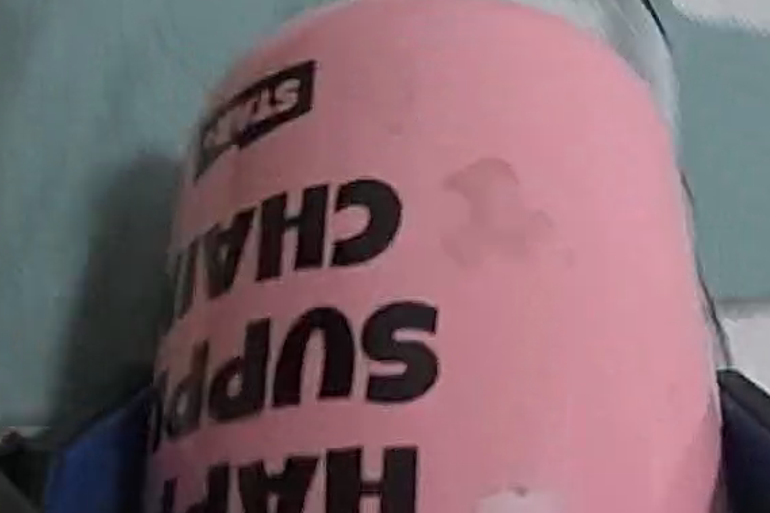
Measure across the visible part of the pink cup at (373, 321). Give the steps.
Real size ≈ 6.3 cm
Edges: (171, 323), (704, 319)
Size in the image = √((704 - 171)² + (323 - 319)²) = 533 px
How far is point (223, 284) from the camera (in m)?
0.109
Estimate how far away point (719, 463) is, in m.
0.109
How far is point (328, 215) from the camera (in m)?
0.108
